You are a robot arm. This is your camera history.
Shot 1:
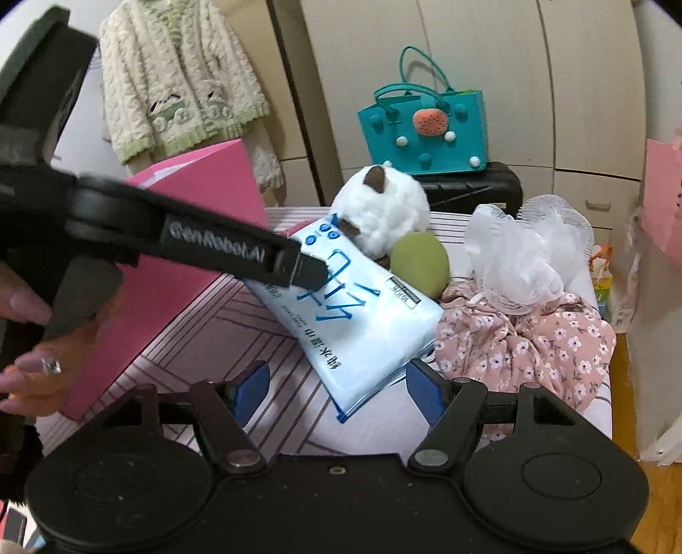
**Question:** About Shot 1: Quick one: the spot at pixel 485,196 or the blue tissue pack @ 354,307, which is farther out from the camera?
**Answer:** That would be the spot at pixel 485,196.

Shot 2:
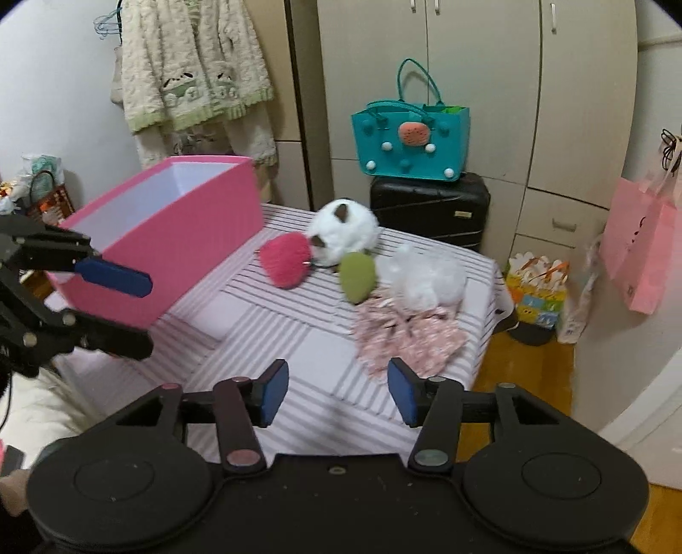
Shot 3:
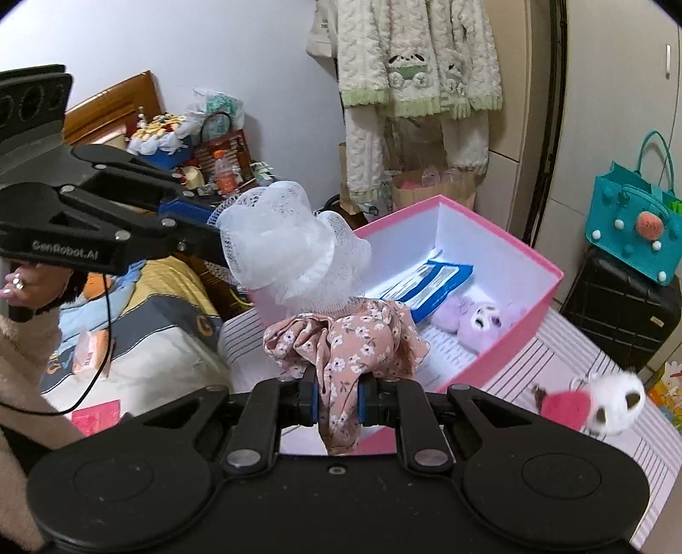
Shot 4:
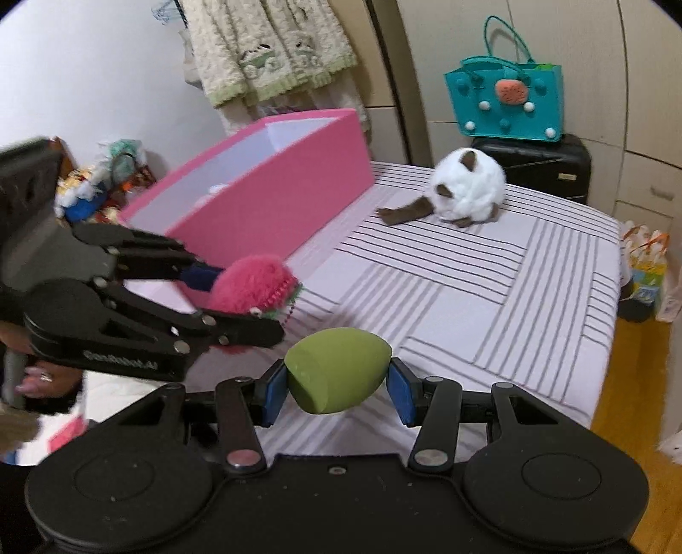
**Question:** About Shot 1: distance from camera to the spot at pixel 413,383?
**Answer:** Around 12.2 centimeters.

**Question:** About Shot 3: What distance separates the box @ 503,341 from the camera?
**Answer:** That's 25.1 centimeters.

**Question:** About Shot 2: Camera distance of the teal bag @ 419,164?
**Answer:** Approximately 81.3 centimeters.

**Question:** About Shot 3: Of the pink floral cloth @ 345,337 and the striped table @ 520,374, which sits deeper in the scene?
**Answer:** The striped table is more distant.

